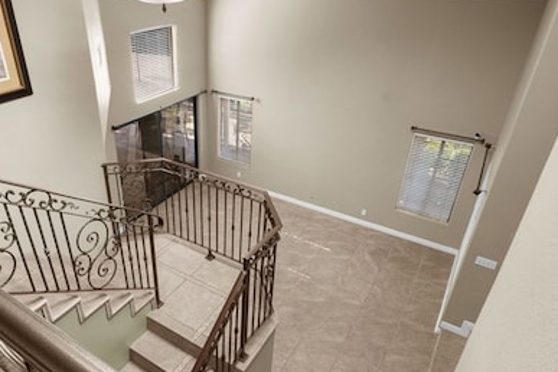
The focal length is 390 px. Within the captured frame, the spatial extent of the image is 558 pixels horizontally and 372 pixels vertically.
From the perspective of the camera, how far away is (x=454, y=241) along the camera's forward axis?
22.9 ft

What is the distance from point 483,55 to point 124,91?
5.21 meters

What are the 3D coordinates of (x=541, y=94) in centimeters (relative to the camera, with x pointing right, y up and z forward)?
(221, 82, 385)

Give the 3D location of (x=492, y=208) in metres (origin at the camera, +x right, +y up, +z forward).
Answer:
(2.13, -0.21, 4.55)

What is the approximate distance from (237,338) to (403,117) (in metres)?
4.72

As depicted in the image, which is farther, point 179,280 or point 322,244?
point 322,244

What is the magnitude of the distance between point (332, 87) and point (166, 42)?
300 centimetres

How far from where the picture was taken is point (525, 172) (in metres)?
4.24

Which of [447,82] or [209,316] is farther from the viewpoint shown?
[447,82]

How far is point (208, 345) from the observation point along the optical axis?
2329 millimetres

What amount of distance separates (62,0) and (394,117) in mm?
5063

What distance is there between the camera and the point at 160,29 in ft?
21.0

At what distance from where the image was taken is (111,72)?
223 inches

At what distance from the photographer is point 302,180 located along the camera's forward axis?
7736 mm

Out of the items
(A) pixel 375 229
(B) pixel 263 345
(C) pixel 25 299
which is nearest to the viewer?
(C) pixel 25 299

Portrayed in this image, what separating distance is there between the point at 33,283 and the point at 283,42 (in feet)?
18.1

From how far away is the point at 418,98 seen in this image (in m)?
6.32

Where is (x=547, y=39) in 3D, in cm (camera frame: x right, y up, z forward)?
(219, 125, 370)

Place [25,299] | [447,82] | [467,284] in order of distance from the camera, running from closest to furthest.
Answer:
[25,299] → [467,284] → [447,82]

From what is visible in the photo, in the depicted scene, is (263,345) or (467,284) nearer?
(263,345)

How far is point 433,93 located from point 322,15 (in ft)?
6.75

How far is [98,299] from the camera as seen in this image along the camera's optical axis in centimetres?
291

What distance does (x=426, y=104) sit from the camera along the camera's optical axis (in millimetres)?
6311
